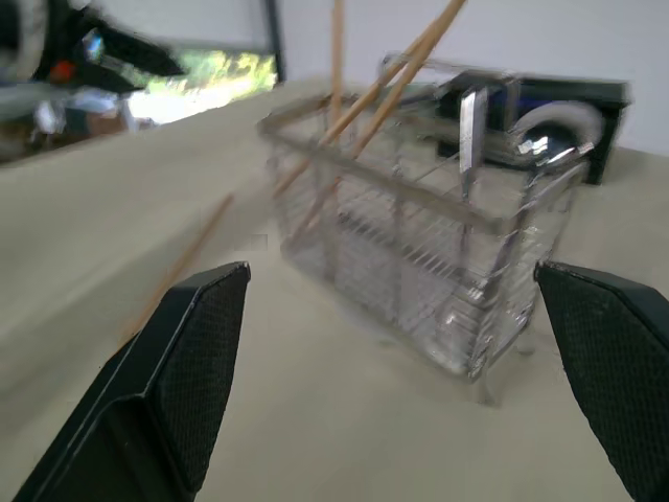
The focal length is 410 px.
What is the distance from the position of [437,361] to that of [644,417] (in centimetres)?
23.4

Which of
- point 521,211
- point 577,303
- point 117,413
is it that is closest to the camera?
point 117,413

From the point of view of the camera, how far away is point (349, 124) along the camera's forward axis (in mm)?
301

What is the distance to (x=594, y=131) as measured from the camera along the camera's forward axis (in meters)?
0.458

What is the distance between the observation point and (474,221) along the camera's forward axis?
0.626 feet

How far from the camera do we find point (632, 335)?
0.068 meters

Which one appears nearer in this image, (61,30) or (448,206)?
(448,206)

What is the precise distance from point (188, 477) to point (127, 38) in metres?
0.392

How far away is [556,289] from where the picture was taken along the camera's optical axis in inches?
3.67

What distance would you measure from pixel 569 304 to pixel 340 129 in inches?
9.05

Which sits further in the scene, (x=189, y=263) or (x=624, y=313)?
(x=189, y=263)

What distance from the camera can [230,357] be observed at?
8.7 centimetres

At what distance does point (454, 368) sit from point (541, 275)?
0.204m

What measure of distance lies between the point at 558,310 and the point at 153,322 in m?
0.084

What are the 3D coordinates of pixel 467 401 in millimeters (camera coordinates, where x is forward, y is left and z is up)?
(271, -91, -98)

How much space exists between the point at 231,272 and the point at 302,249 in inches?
11.92

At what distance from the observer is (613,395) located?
0.072m

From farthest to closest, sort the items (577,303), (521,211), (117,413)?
(521,211) > (577,303) > (117,413)

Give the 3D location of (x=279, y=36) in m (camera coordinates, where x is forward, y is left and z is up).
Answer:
(1.074, 0.127, 0.561)

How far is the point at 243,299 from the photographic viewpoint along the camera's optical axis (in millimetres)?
98

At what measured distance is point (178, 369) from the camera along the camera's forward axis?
6.3 cm

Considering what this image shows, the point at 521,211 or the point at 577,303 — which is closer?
the point at 577,303

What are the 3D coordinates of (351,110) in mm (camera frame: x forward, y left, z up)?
(281, -16, 96)
